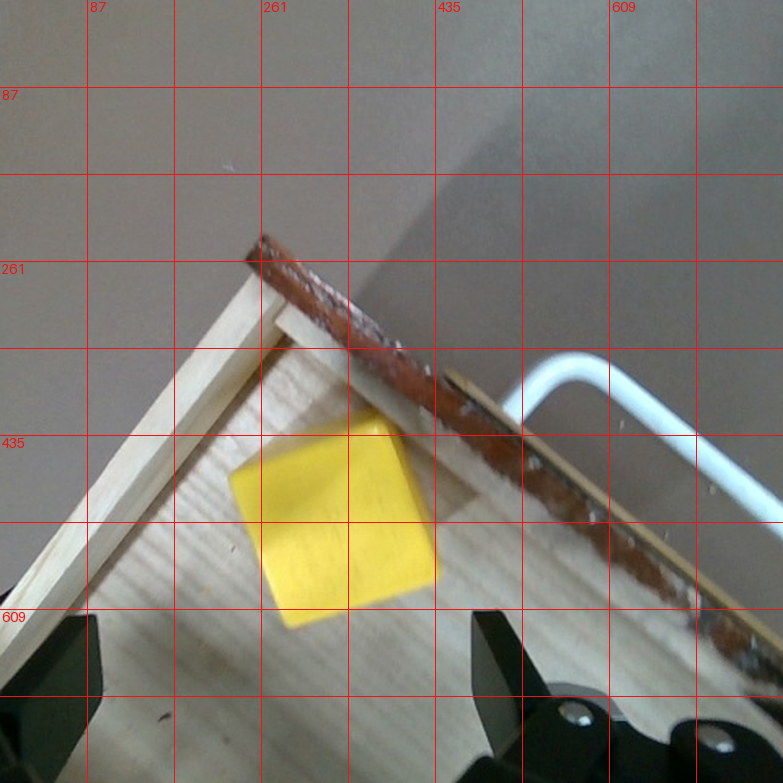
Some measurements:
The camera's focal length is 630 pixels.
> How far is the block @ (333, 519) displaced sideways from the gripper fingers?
0.012 metres to the right.
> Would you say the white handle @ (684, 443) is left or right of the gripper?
Right.
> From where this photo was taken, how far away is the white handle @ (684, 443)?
0.181 metres.
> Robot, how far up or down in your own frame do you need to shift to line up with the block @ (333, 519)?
0.023 metres up.
